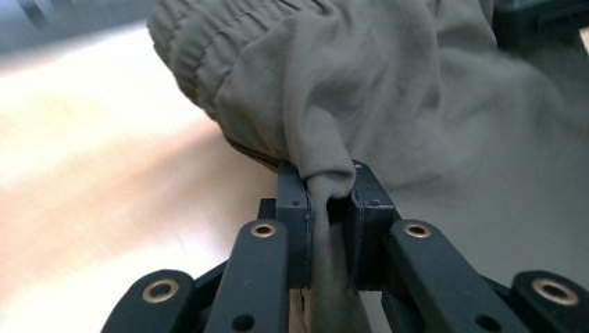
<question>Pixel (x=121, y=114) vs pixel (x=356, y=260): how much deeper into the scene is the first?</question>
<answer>Relative to pixel (x=356, y=260), pixel (x=121, y=114) is further back by 9.2 centimeters.</answer>
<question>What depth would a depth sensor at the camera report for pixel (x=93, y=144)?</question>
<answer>The distance between the lens and pixel (x=93, y=144) is 16.0 centimeters.</answer>
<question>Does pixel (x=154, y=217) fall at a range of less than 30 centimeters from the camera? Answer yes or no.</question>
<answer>yes</answer>
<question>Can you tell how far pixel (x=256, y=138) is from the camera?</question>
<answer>The distance between the lens and pixel (x=256, y=138) is 10.2 centimeters.</answer>
